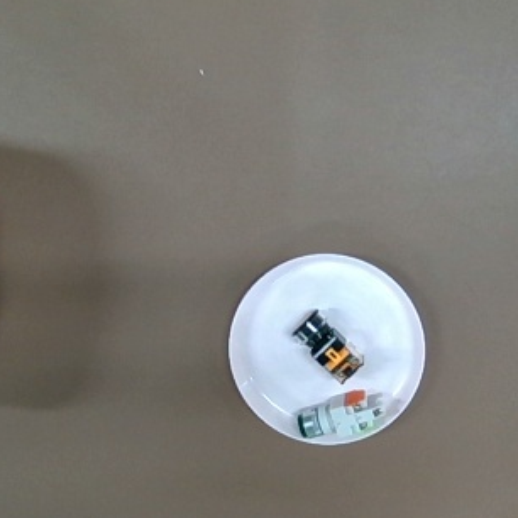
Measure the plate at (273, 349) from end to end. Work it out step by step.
Real span ≈ 18.6 cm
Opposite edges: (229, 350), (425, 350)
Span in the image = 425 - 229 = 196 px
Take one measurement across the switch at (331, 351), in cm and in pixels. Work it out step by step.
Real span ≈ 6.6 cm
Opposite edges: (305, 320), (351, 374)
Span in the image = sqrt((351 - 305)^2 + (374 - 320)^2) = 71 px
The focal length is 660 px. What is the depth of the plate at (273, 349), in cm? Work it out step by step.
Depth = focal length * real span / span in the image = 660 * 18.6 / 196 = 62.6 cm
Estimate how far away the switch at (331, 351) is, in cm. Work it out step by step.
Depth = focal length * real span / span in the image = 660 * 6.6 / 71 = 61.4 cm
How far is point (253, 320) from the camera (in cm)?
62.8
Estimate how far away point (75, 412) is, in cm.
66.5
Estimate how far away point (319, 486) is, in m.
0.66
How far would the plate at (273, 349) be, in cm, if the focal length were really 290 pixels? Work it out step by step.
Depth = focal length * real span / span in the image = 290 * 18.6 / 196 = 27.5 cm
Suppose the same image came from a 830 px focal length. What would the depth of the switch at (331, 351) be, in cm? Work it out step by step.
Depth = focal length * real span / span in the image = 830 * 6.6 / 71 = 77.2 cm
